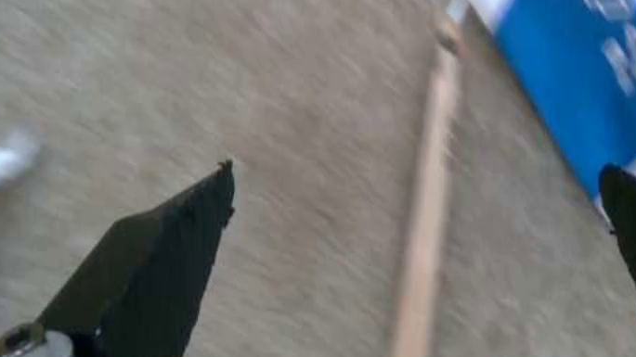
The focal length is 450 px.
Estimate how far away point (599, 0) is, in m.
0.190
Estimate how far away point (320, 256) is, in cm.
21.3
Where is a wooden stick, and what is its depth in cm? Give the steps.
Pixel: (420, 274)
Edge pixels: (406, 247), (441, 251)
Apparent size = √((441 − 406)² + (251 − 247)²) = 35 px
Real size ≈ 1.7 cm
Distance = focal length × real size / apparent size = 450 × 1.7 / 35 = 21.9 cm
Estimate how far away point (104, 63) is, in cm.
22.9
